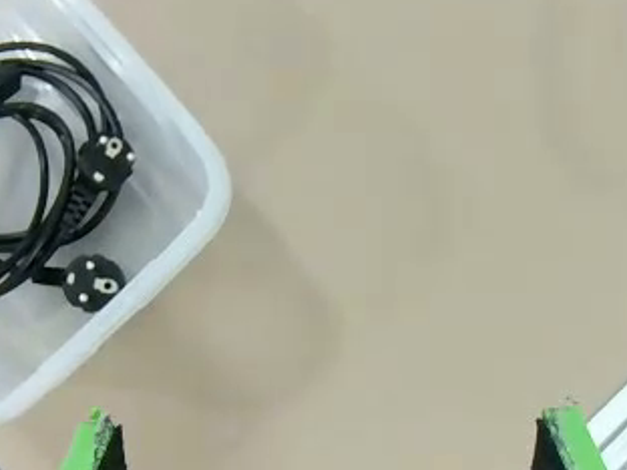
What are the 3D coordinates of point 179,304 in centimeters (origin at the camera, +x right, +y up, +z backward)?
(-8.9, -4.6, -47.6)

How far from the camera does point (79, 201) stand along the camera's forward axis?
447mm

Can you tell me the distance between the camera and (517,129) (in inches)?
19.47

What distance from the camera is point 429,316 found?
1.556 ft

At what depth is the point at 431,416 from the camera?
46.4cm

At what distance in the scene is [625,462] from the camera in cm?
60.4

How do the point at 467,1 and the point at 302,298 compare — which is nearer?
the point at 302,298

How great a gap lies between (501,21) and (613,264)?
0.19 m

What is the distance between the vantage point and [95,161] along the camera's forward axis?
1.419 feet

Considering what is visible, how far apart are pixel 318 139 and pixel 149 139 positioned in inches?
4.55

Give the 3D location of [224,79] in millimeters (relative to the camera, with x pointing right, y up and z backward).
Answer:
(-63, 109, -500)

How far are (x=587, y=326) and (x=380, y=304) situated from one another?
14.5 centimetres

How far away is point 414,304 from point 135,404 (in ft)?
0.65

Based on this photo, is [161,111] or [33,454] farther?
[33,454]

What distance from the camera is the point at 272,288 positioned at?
478mm

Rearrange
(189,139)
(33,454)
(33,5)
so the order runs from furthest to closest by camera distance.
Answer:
1. (33,5)
2. (33,454)
3. (189,139)

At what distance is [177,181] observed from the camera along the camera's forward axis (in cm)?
48.3

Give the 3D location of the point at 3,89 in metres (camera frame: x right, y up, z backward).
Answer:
(-0.209, 0.098, -0.455)

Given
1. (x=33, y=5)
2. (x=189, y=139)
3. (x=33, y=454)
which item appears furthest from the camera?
(x=33, y=5)

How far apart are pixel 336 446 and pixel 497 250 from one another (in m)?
0.17

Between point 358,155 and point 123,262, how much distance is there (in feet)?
0.57

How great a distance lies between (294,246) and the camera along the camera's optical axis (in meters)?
0.48

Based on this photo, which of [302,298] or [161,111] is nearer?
[161,111]
